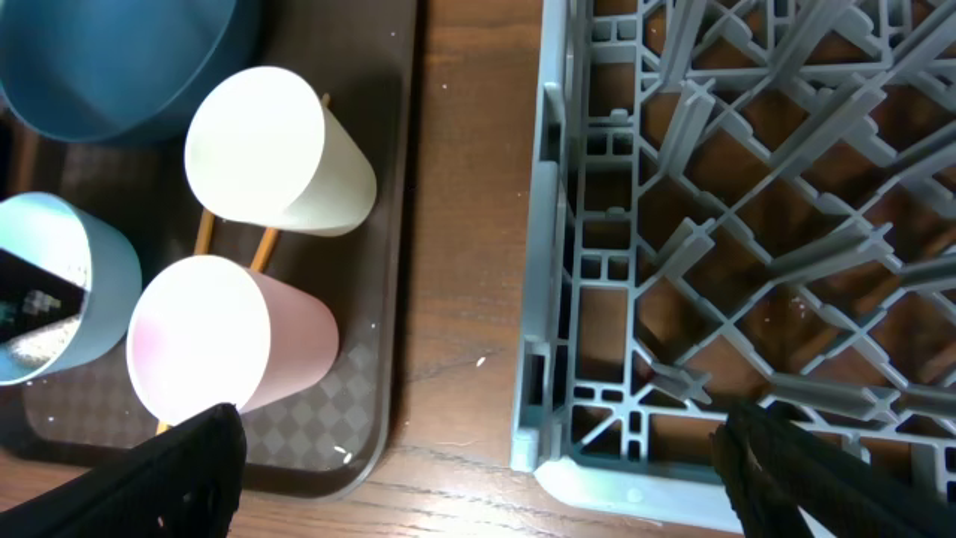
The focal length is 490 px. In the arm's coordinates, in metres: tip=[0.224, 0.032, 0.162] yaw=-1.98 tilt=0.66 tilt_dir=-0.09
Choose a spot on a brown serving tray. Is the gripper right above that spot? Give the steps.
Brown serving tray: pixel (75, 417)
Where the gripper would land: (524, 410)
Offset right in the picture ≈ -0.321 m
Offset up in the picture ≈ -0.025 m
Picture right, in the arm's axes = (cos(yaw), sin(yaw)) = (cos(-1.98), sin(-1.98)) = (-0.398, -0.917)
Picture up, in the arm's axes = (-sin(yaw), cos(yaw)) = (0.917, -0.398)
Move = offset right × picture right + offset up × picture up = -0.321 × (-0.398, -0.917) + (-0.025) × (0.917, -0.398) = (0.105, 0.304) m
New position = tip + move = (0.224, 0.032) + (0.105, 0.304) = (0.329, 0.336) m
Length of the move = √(0.105² + 0.304²) = 0.322 m
Lined up (within 0.02 m)? 0.322 ≥ 0.02, so no
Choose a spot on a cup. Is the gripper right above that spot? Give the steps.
Cup: pixel (233, 335)
Where the gripper would land: (524, 410)
Offset right in the picture ≈ -0.131 m
Offset up in the picture ≈ 0.026 m
Picture right, in the arm's axes = (cos(yaw), sin(yaw)) = (cos(-1.98), sin(-1.98)) = (-0.398, -0.917)
Picture up, in the arm's axes = (-sin(yaw), cos(yaw)) = (0.917, -0.398)
Move = offset right × picture right + offset up × picture up = -0.131 × (-0.398, -0.917) + 0.026 × (0.917, -0.398) = (0.076, 0.110) m
New position = tip + move = (0.224, 0.032) + (0.076, 0.110) = (0.300, 0.142) m
Length of the move = √(0.076² + 0.110²) = 0.134 m
Lined up (within 0.02 m)? 0.134 ≥ 0.02, so no
